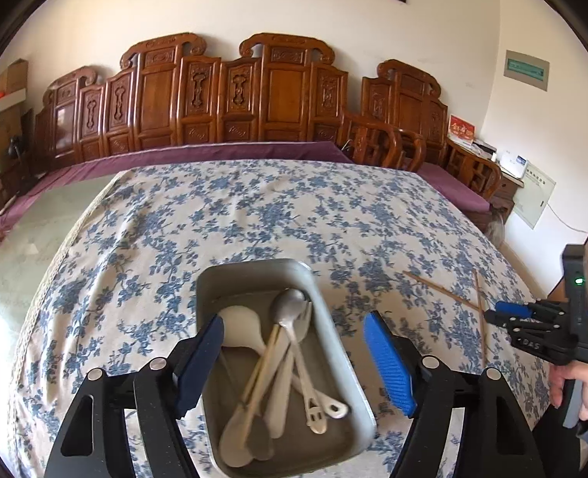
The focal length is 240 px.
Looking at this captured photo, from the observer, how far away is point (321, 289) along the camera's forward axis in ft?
1.006

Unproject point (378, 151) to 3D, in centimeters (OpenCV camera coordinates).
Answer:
(35.2, -36.7, 90.4)

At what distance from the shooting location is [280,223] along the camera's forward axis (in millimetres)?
412

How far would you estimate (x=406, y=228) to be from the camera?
45.6cm

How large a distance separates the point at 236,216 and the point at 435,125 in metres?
1.607

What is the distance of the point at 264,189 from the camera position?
1.657 ft

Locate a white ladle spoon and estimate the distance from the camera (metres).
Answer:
(239, 323), 0.228 metres

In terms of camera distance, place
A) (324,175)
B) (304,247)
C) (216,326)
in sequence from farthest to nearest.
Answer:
(324,175)
(304,247)
(216,326)

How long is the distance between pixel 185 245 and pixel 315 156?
33.47 inches

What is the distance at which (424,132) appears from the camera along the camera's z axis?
1.329 meters

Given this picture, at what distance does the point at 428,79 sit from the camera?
115.1 centimetres

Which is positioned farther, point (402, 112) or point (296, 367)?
point (402, 112)

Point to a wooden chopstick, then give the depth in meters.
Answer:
(265,365), 0.202 meters

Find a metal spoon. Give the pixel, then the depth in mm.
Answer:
(289, 300), 257 mm

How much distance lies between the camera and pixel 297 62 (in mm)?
1046

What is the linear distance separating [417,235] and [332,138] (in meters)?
1.012

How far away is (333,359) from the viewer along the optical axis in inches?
8.02

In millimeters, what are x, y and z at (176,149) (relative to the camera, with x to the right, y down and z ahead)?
(-592, -463, 1043)

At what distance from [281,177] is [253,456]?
54.2 cm

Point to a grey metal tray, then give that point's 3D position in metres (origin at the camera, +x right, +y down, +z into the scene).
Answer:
(257, 267), at (-0.041, 0.032, 0.261)

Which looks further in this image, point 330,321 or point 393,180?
point 393,180
